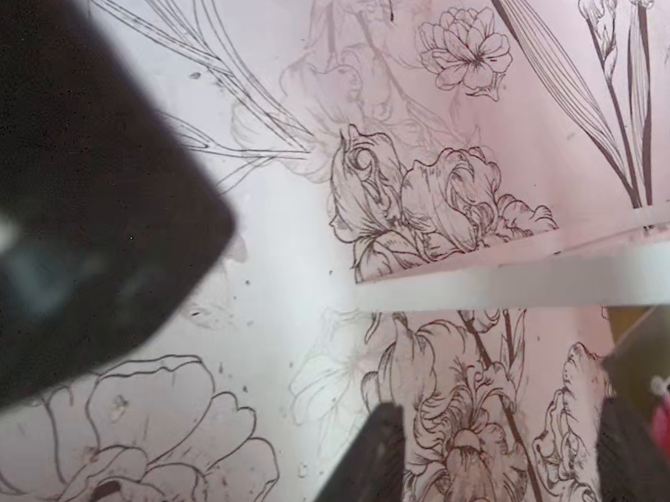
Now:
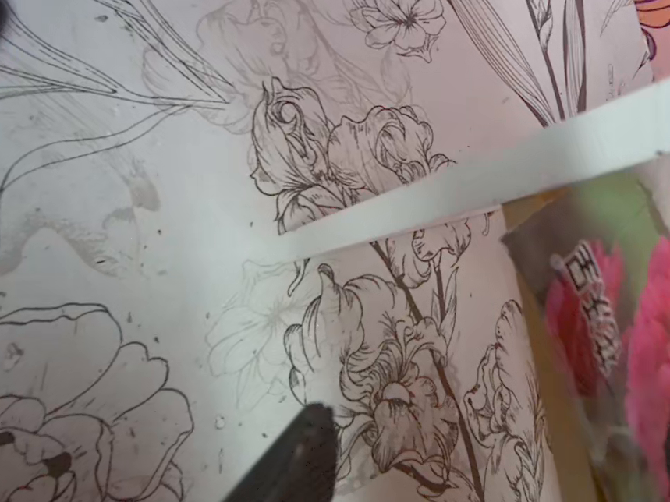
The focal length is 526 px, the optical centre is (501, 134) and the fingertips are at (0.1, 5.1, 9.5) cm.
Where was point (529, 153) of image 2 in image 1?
[640, 264]
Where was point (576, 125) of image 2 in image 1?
out of view
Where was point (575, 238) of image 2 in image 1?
out of view
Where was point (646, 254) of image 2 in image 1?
out of view
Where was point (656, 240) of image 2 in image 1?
out of view
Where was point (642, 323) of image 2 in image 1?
out of view
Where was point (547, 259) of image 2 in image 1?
[649, 382]
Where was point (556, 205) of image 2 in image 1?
[658, 317]
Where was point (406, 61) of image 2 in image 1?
[474, 101]
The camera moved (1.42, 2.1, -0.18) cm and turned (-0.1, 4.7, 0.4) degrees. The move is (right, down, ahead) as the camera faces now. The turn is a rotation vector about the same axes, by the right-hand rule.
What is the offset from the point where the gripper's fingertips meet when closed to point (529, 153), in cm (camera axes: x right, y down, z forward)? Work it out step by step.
Match in image 1: (640, 264)
Lens distortion: small
With the camera's turn undone = (640, 264) rotated by (0.1, -4.7, -0.4) degrees = (596, 260)
Disparity in y = 260 - 153 = 107 px
Pixels from centre = 260 - 134 = 126 px
Depth = (focal length * move down - pixels from centre * move ahead) / disparity = (526 * 2.1 - 126 * (-0.18)) / 107 = (1104.6 - (-22.68)) / 107 = 1127.28 / 107 = 10.5 cm
Right of the camera = (x - centre x) * depth / focal length = (529 - 501) * 10.5 / 526 = 0.6 cm
Down from the camera = (y - centre y) * depth / focal length = (153 - 134) * 10.5 / 526 = 0.4 cm
Offset = (right, down, depth) - fingertips = (0.6, 0.4, 10.5) - (0.1, 5.1, 9.5) = (0.5, -4.7, 1.0) cm
Would closing now pinch that exact spot? no
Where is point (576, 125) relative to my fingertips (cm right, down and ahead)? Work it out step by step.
Match in image 1: out of view, so can't triangulate
Estimated depth ≈ 10.2 cm
Right of the camera = (x - centre x) * depth / focal length = (576 - 501) * 10.2 / 526 = 1.5 cm
Down from the camera = (y - centre y) * depth / focal length = (125 - 134) * 10.2 / 526 = -0.2 cm
Offset = (right, down, depth) - fingertips = (1.5, -0.2, 10.2) - (0.1, 5.1, 9.5) = (1.4, -5.3, 0.7) cm
Would closing now pinch that exact spot? no
